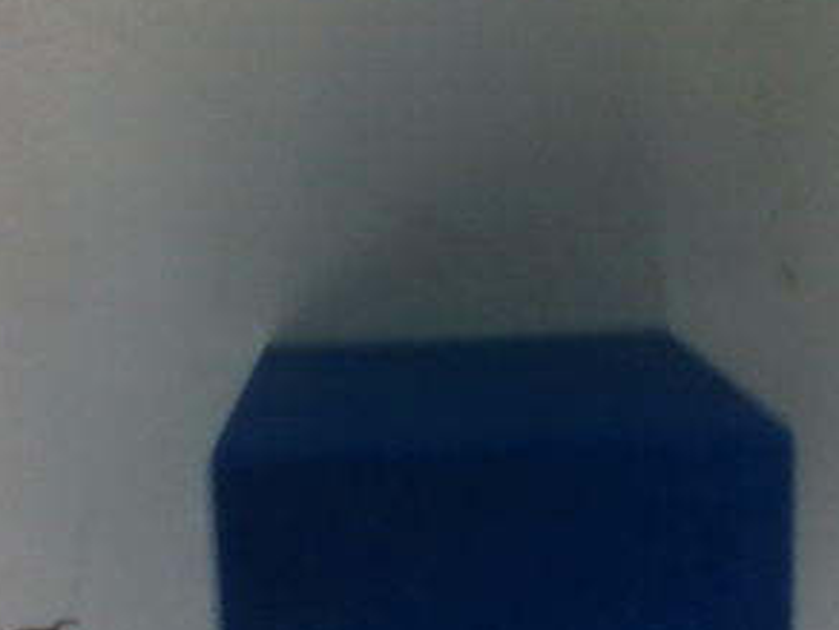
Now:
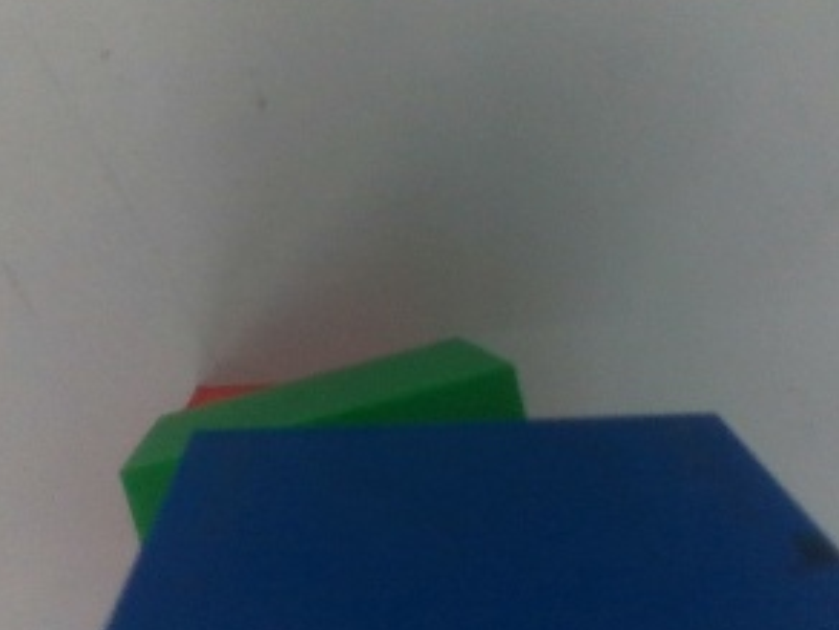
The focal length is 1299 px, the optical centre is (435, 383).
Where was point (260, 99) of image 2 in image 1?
out of view
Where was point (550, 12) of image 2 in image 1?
out of view
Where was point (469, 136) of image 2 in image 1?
out of view
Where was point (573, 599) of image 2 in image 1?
on the gripper
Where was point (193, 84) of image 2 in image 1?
out of view
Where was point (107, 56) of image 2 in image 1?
out of view
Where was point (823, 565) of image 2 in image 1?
on the gripper
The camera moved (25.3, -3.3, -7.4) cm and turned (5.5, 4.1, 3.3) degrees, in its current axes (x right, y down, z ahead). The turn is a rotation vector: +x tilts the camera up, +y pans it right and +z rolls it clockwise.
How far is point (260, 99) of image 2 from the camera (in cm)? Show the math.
In image 1: out of view, so can't triangulate
Estimated depth ≈ 25.1 cm
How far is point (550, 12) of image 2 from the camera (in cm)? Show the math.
In image 1: out of view, so can't triangulate
Estimated depth ≈ 25.7 cm
